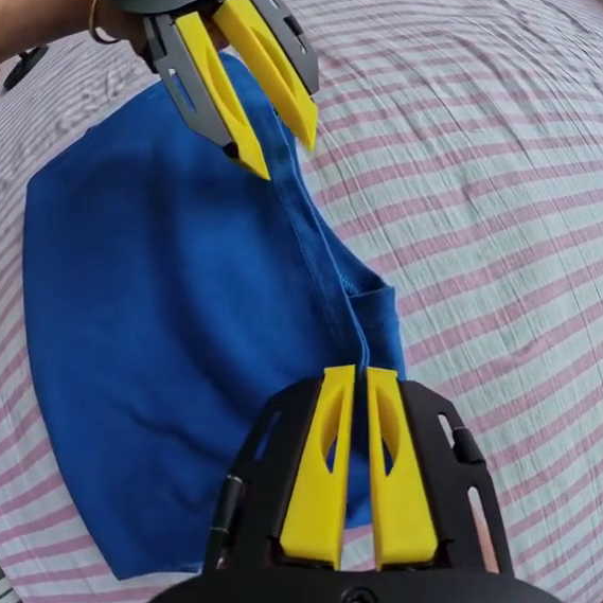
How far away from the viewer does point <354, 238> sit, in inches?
Around 8.5 inches.
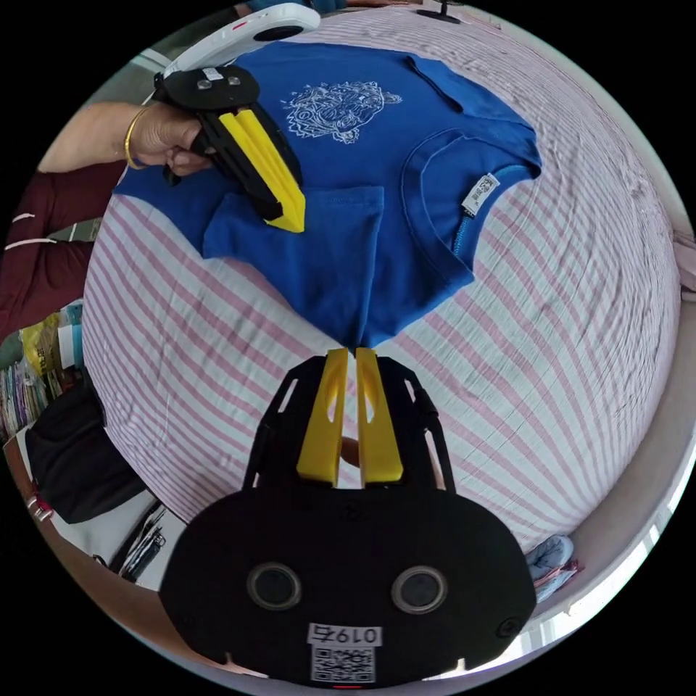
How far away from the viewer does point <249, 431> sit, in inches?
Around 8.9 inches.
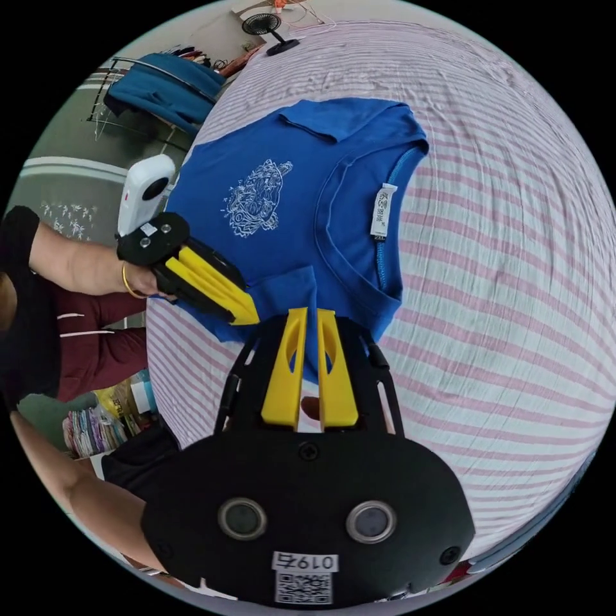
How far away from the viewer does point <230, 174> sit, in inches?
Around 10.4 inches.
